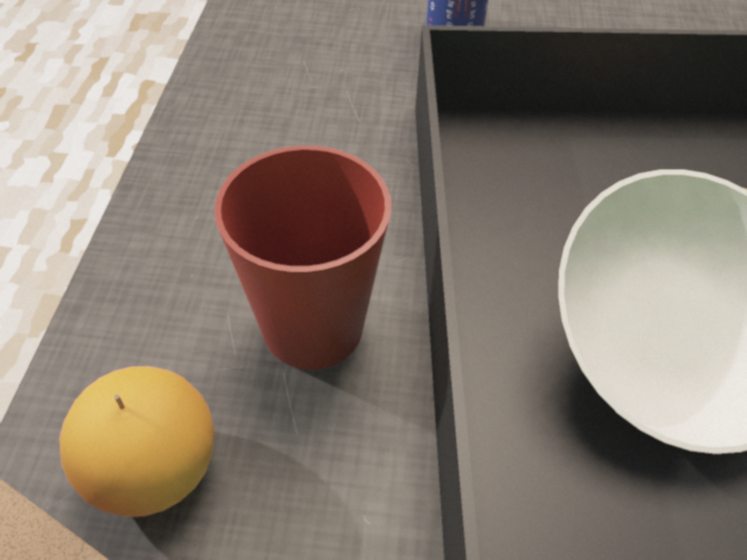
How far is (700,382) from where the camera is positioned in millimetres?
408

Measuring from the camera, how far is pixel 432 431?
39.8 cm

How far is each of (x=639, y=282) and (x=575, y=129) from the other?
7.29 inches

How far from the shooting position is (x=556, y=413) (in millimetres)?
403

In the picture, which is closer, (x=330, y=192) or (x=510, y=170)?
(x=330, y=192)

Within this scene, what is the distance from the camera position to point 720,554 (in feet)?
1.166

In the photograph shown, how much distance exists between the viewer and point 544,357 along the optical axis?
42.6 centimetres

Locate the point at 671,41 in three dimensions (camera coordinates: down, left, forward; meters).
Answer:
(-0.177, -0.221, 0.524)

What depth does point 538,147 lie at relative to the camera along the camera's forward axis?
1.790ft

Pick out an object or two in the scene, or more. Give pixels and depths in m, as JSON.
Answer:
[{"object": "bowl", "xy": [664, 305], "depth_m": 0.418}]

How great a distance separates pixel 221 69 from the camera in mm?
605

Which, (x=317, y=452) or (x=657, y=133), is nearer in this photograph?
(x=317, y=452)

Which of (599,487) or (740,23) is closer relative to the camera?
(599,487)

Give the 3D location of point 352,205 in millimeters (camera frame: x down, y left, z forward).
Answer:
(-42, 12, 397)

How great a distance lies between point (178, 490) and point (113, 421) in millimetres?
46

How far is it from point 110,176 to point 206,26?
111.5 cm

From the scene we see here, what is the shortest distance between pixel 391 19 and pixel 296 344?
38.9 cm

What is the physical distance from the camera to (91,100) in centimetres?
183.5
